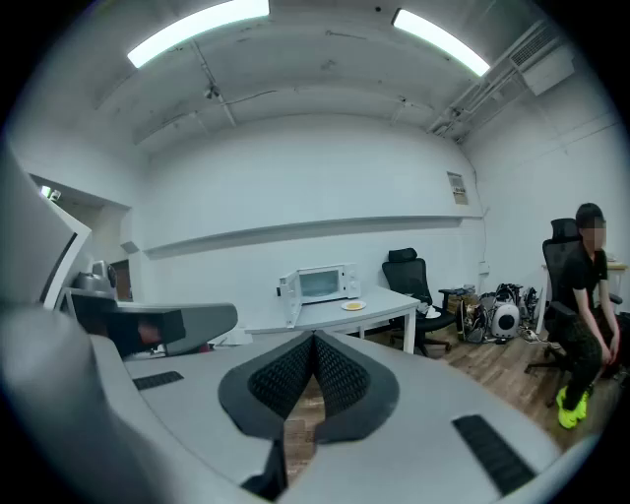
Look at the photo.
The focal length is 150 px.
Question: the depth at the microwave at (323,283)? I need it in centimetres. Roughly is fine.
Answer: 115 centimetres.

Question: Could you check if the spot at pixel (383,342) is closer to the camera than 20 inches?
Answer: No.

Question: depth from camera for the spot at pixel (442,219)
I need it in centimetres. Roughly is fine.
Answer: 182 centimetres.

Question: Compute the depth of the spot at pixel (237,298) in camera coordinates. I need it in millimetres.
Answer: 1637 millimetres.

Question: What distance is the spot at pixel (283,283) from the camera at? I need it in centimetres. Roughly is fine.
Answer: 66 centimetres.

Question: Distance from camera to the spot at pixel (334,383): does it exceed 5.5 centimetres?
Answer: Yes.

